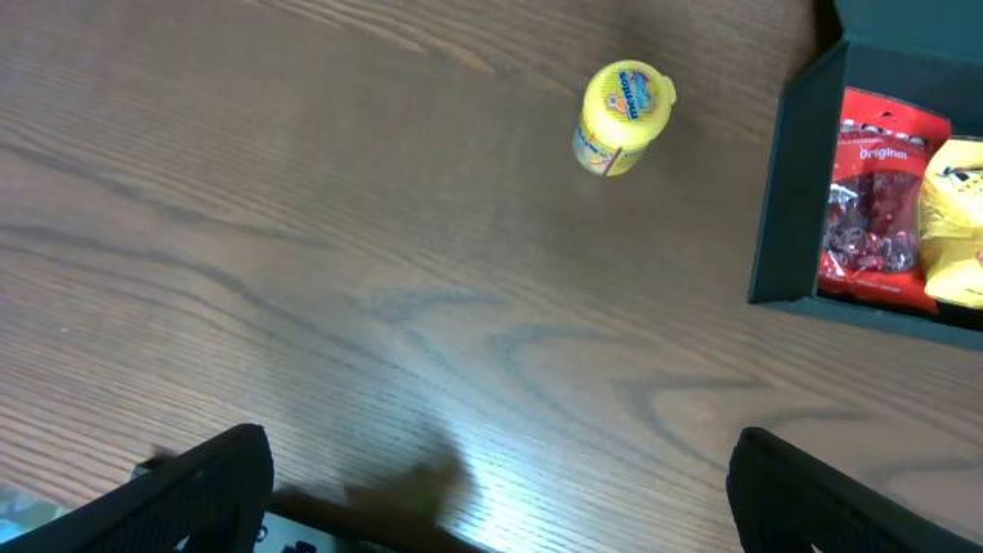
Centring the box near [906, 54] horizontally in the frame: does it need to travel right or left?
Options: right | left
left
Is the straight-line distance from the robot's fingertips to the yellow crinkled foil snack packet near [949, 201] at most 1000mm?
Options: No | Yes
Yes
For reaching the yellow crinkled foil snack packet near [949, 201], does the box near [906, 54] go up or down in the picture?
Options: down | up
down
